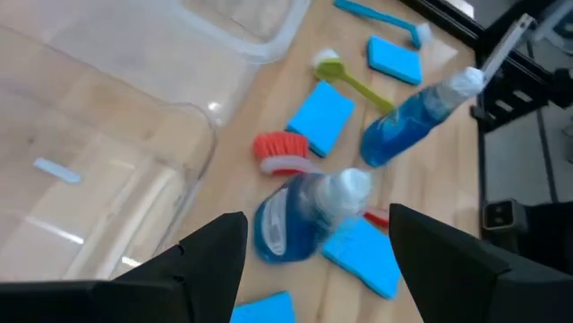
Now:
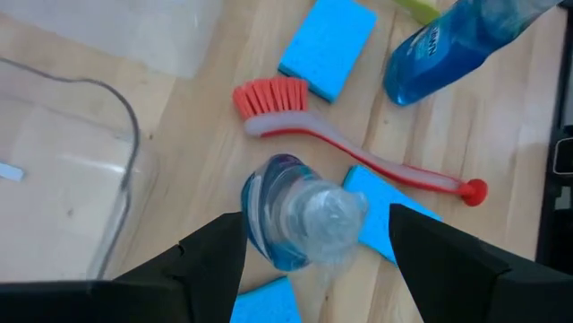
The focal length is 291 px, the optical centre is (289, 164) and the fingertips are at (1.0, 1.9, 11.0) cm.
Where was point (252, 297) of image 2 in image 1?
[257, 305]
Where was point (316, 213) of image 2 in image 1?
[347, 183]
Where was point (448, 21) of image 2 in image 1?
[403, 108]
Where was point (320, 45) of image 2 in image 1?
[317, 117]
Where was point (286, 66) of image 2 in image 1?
[292, 128]
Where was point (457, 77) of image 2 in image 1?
[412, 142]
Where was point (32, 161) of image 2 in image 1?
[89, 172]
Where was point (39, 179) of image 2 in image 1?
[91, 186]
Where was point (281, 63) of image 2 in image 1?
[289, 125]
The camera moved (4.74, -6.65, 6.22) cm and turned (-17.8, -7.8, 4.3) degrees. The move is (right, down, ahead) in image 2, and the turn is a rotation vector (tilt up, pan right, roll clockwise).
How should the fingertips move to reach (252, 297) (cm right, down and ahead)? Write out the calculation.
In image 1: (257, 305)
Lens distortion: small
With the camera's turn undone = (257, 305) rotated by (17.8, 7.8, -4.3) degrees = (305, 205)
Disparity in y = 205 - 297 = -92 px
Pixels from centre = 205 - 164 = 41 px
Depth = (focal length × move down - pixels from centre × move ahead) / disparity = (291 × (-6.65) - 41 × 6.22) / (-92) = (-1935.15 - 255.02) / (-92) = -2190.17 / (-92) = 23.8 cm
Right of the camera = (x - centre x) × depth / focal length = (252 - 289) × 23.8 / 291 = -3.0 cm
Down from the camera = (y - centre y) × depth / focal length = (297 - 164) × 23.8 / 291 = 10.9 cm
From the fingertips = (right, down, depth) - fingertips = (-3.0, 10.9, 23.8) - (1.0, 1.9, 11.0) = (-4.0, 9.0, 12.8) cm
Between the fingers? no
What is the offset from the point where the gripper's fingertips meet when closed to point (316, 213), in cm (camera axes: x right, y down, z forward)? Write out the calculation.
In image 1: (347, 183)
Lens distortion: small
With the camera's turn undone = (347, 183) rotated by (17.8, 7.8, -4.3) degrees = (390, 84)
Disparity in y = 84 - 213 = -129 px
Pixels from centre = 84 - 164 = -80 px
Depth = (focal length × move down - pixels from centre × move ahead) / disparity = (291 × (-6.65) - (-80) × 6.22) / (-129) = (-1935.15 - (-497.6)) / (-129) = -1437.55 / (-129) = 11.1 cm
Right of the camera = (x - centre x) × depth / focal length = (316 - 289) × 11.1 / 291 = 1.0 cm
Down from the camera = (y - centre y) × depth / focal length = (213 - 164) × 11.1 / 291 = 1.9 cm
From the fingertips = (right, down, depth) - fingertips = (1.0, 1.9, 11.1) - (1.0, 1.9, 11.0) = (0.0, 0.0, 0.1) cm
Between the fingers? yes
